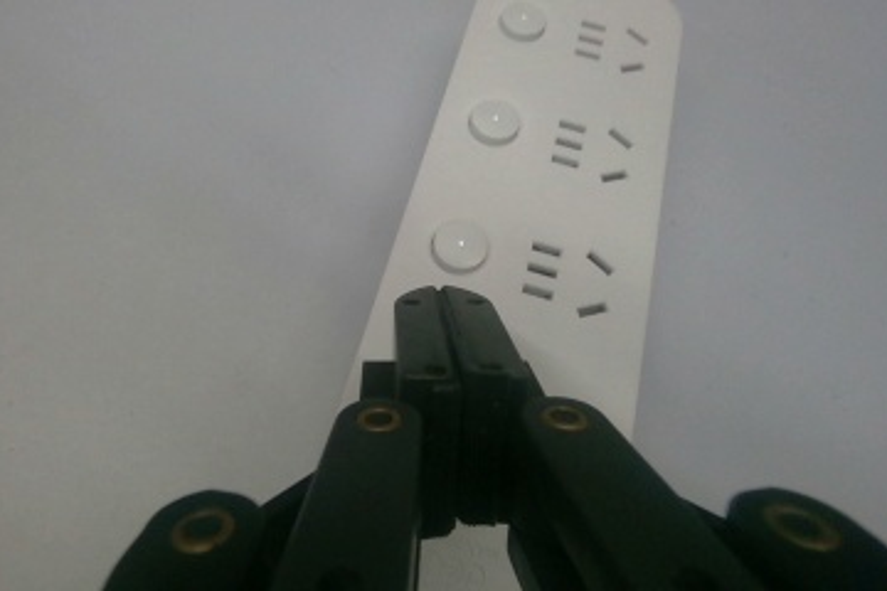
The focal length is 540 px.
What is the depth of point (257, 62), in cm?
20.5
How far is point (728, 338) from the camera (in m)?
0.17
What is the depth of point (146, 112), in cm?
19.4
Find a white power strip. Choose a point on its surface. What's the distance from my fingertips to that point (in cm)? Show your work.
Where the fingertips would meet: pixel (421, 326), depth ≈ 11.2 cm
White power strip: pixel (530, 230), depth ≈ 15.2 cm
Forward = object depth - fingertip depth = 15.2 - 11.2 = 4.0 cm
Right of the fingertips ≈ 3.4 cm
Down from the fingertips ≈ -2.5 cm
Total distance = √(forward² + right² + down²) = √(4.0² + 3.4² + (-2.5)²) = 5.8 cm
